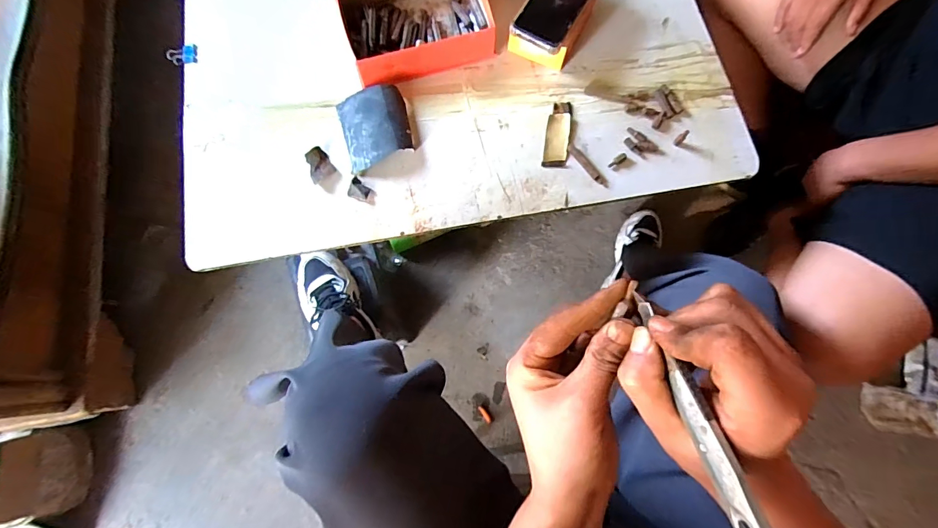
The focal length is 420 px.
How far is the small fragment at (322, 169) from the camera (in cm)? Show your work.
Endpoints: (308, 150), (334, 191)
Physical size ~ 6.6 cm
Size in the image = sqrt((334 - 308)**2 + (191 - 150)**2) = 49 px
Distance = focal length * physical size / size in the image = 420 * 6.6 / 49 = 56.6 cm
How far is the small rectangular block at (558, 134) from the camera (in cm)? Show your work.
Endpoints: (562, 102), (554, 167)
Physical size ~ 9.2 cm
Size in the image = sqrt((562 - 554)**2 + (167 - 102)**2) = 65 px
Distance = focal length * physical size / size in the image = 420 * 9.2 / 65 = 59.4 cm
